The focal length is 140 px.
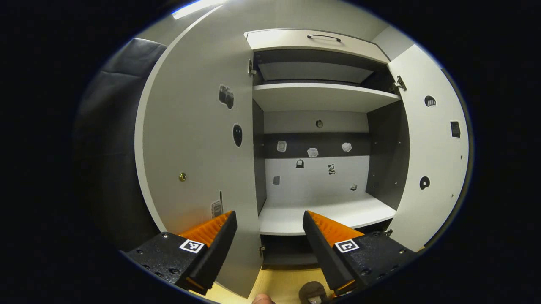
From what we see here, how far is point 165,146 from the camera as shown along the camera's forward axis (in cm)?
7.9

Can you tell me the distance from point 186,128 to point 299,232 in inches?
14.87

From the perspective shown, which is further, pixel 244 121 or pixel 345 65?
pixel 345 65

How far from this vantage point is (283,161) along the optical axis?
0.567 m

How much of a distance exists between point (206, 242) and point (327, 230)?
4.06 inches

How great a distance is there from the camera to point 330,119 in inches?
20.95

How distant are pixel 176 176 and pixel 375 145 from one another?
0.657 meters

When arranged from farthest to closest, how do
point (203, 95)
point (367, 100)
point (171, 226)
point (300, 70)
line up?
point (300, 70) → point (367, 100) → point (203, 95) → point (171, 226)

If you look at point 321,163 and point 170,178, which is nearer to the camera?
point 170,178

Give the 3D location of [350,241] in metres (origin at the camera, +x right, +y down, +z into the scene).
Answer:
(0.056, 0.070, 0.063)

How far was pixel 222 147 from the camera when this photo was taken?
0.554 feet

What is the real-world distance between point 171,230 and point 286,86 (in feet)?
1.274

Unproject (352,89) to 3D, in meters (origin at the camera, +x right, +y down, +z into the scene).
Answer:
(0.234, -0.209, 0.290)

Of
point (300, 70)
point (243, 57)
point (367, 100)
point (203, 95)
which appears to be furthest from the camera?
point (300, 70)

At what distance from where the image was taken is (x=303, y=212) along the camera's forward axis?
431 millimetres

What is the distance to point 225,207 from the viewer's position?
0.165 m

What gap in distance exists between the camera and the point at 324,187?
550mm

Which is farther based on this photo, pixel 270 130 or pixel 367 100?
pixel 270 130

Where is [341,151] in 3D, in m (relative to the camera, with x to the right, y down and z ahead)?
(0.310, -0.014, 0.535)

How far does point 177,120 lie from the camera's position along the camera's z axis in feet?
0.298

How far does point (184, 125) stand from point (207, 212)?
0.104m

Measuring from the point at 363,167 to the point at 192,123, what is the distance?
2.165ft

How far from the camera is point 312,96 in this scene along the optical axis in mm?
380
